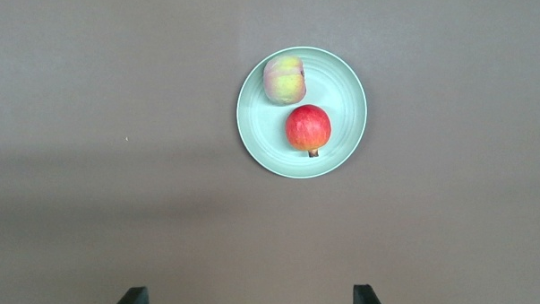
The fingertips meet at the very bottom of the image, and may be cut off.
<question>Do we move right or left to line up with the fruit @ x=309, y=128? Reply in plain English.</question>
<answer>I'd say right.</answer>
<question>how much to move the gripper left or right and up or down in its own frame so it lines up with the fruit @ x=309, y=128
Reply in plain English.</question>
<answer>It's 70 millimetres to the right and 73 millimetres up in the gripper's frame.</answer>
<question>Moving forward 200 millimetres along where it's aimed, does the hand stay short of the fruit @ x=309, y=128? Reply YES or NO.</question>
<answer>YES</answer>
